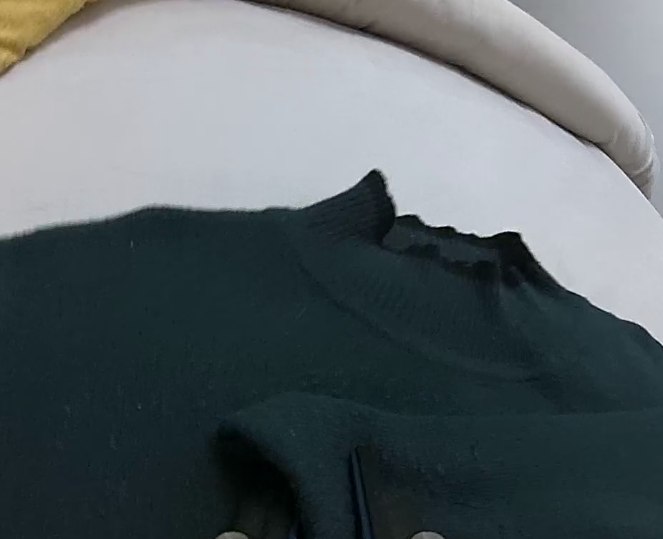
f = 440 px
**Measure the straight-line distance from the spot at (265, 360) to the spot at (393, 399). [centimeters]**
Straight line: 4.5cm.

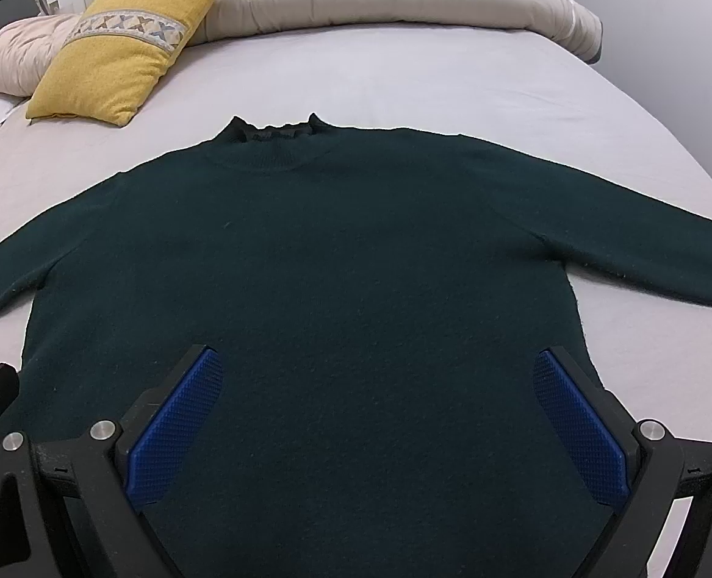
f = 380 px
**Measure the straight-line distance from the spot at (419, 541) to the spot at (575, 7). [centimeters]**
Straight line: 127.9cm.

